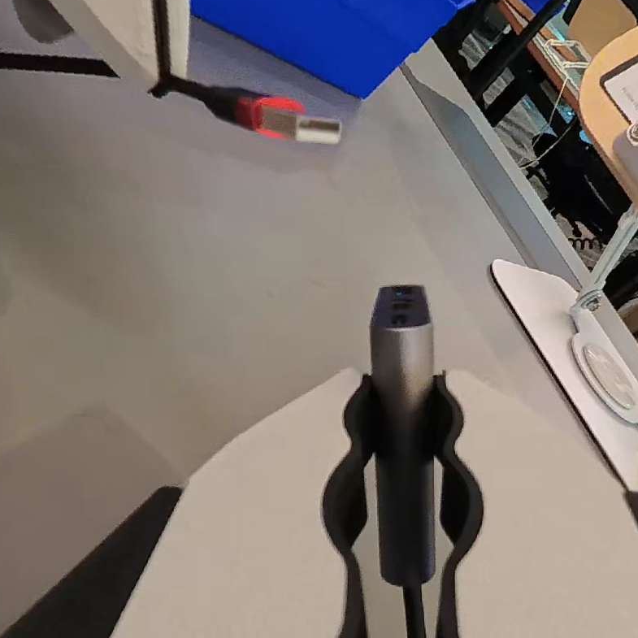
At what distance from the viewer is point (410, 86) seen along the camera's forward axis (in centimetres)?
66.3

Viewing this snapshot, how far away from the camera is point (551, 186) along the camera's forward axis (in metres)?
2.936

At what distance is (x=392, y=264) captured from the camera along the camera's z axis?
0.388m

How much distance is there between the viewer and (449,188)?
54.8 centimetres

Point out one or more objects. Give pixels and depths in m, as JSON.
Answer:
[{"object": "plug", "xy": [288, 121], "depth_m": 0.147}, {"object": "hub", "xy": [402, 338], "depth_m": 0.113}]

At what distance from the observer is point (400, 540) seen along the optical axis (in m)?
0.122

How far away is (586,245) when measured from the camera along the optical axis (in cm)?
243.7
